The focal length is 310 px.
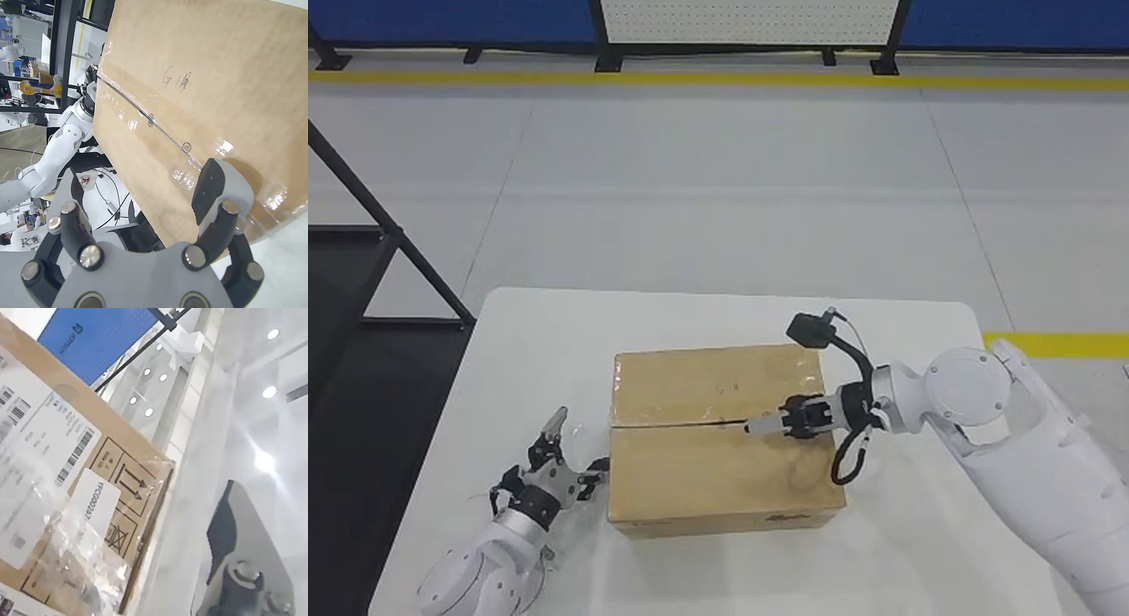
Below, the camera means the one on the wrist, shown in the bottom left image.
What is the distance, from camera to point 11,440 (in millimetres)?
157

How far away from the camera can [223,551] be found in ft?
0.344

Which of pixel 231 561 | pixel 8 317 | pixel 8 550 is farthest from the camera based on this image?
pixel 8 317

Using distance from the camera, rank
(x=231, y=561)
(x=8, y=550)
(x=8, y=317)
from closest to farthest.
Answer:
(x=231, y=561) → (x=8, y=550) → (x=8, y=317)

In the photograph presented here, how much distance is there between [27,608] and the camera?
0.440 ft

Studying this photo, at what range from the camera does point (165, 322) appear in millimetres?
2372

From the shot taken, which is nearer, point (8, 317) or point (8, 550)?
point (8, 550)

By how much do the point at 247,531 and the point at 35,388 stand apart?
0.138m

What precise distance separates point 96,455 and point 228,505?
99 mm

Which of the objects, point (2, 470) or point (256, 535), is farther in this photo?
point (2, 470)

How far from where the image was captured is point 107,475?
0.192 meters

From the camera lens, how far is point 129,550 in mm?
186

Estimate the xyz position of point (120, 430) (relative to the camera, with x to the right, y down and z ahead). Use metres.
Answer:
(-0.022, -0.021, 0.211)

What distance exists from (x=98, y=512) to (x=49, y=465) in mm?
41

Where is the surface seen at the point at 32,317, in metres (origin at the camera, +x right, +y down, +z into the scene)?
(-0.121, -0.150, 0.293)

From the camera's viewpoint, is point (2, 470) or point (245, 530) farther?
point (2, 470)

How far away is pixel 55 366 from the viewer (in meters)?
0.188

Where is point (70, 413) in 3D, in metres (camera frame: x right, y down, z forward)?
(-0.051, -0.030, 0.186)

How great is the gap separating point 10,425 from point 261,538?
0.431 ft

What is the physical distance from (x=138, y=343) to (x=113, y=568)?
262.5cm

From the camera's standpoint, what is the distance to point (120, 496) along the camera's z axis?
194 millimetres

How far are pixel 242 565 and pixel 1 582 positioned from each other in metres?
0.105

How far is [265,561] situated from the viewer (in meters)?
0.098
